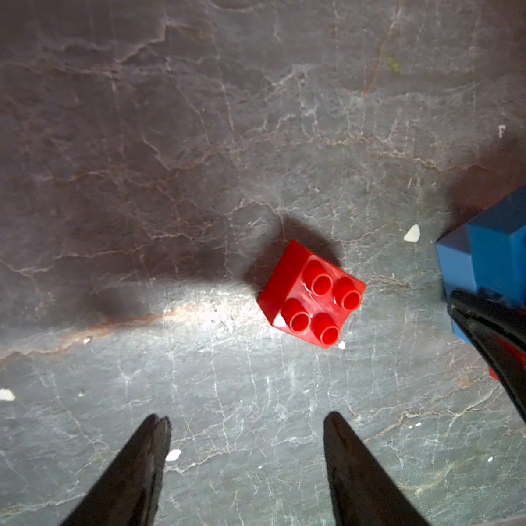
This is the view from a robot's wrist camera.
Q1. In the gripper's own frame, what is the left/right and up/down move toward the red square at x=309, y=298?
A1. Shift it 2.6cm right and 2.3cm up.

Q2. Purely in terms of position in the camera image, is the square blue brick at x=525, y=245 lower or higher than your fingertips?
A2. In the camera image, the square blue brick at x=525, y=245 appears higher than the fingertips.

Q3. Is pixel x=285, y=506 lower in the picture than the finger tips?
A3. Yes.

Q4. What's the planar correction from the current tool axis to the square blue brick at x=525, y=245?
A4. That's 11.1cm right and 4.1cm up.

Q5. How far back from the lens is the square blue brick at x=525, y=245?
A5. About 11.6cm.

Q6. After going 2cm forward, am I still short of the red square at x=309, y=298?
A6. yes

